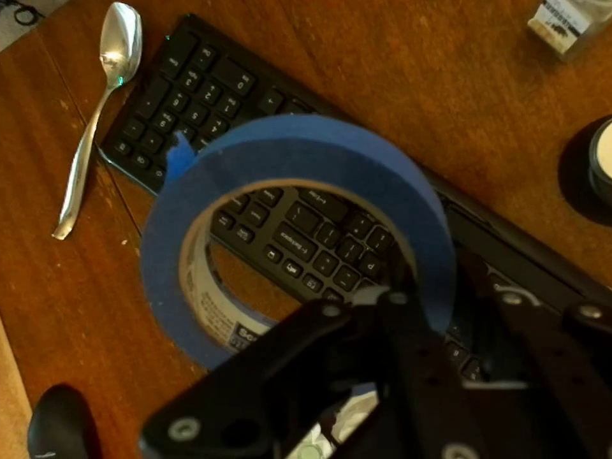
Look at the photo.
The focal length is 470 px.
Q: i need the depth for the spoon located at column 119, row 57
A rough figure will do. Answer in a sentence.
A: The depth is 39cm.
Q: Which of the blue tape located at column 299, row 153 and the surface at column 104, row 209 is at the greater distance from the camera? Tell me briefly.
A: the surface at column 104, row 209
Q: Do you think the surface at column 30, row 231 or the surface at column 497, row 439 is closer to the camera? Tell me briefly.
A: the surface at column 497, row 439
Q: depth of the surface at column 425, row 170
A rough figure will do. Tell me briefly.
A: Somewhere near 34cm.
